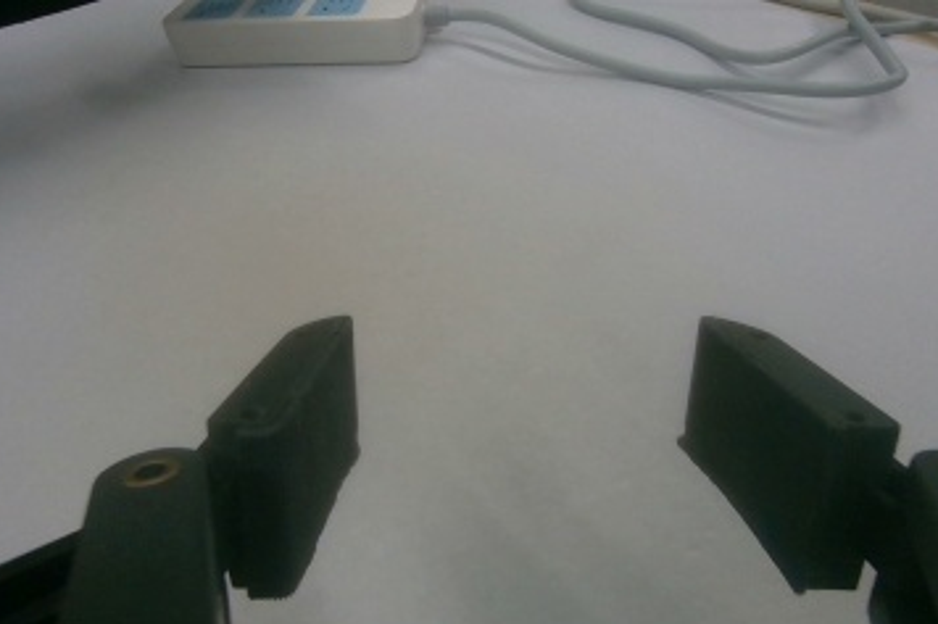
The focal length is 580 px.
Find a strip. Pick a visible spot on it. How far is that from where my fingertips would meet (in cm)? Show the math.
Where the fingertips would meet: pixel (518, 349), depth ≈ 11.2 cm
Strip: pixel (296, 30), depth ≈ 35.2 cm
Forward = object depth - fingertip depth = 35.2 - 11.2 = 24.0 cm
Right of the fingertips ≈ -11.8 cm
Down from the fingertips ≈ -18.3 cm
Total distance = √(forward² + right² + down²) = √(24.0² + (-11.8)² + (-18.3)²) = 32.4 cm
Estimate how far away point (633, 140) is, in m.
0.29
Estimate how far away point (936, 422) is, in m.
0.18
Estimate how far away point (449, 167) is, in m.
0.28
